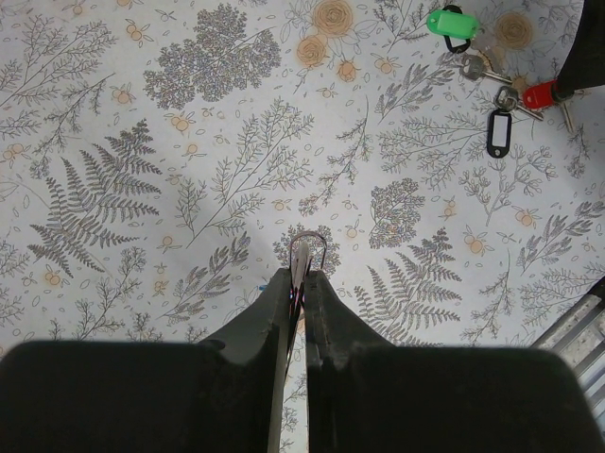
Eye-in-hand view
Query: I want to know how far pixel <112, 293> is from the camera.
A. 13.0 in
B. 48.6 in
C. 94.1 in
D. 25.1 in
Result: A
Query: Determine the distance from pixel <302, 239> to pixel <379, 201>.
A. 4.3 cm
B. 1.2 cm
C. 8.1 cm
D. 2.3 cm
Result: C
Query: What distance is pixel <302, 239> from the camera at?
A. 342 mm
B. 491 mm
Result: A
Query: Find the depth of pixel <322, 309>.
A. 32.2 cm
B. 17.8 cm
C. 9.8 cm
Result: C
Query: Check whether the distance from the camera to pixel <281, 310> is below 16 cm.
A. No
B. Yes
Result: B
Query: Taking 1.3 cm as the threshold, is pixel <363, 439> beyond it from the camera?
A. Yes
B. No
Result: A
